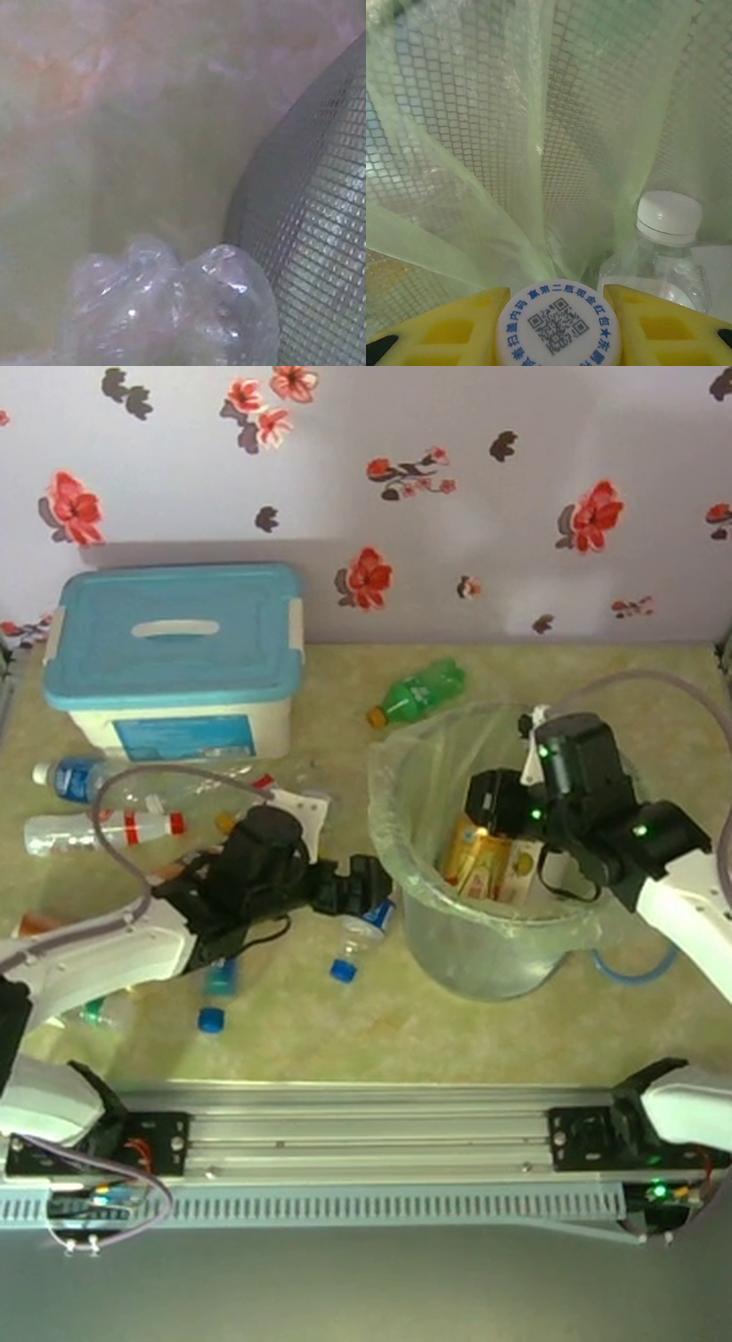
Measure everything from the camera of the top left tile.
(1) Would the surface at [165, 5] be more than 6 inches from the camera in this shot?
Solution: yes
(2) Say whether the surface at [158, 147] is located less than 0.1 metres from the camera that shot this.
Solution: no
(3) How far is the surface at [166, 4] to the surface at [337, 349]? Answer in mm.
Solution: Looks like 164 millimetres.
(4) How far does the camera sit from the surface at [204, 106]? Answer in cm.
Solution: Roughly 25.9 centimetres.
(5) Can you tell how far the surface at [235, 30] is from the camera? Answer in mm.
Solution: I'd say 280 millimetres.
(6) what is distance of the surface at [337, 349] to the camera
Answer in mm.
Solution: The surface at [337, 349] sits about 173 millimetres away.
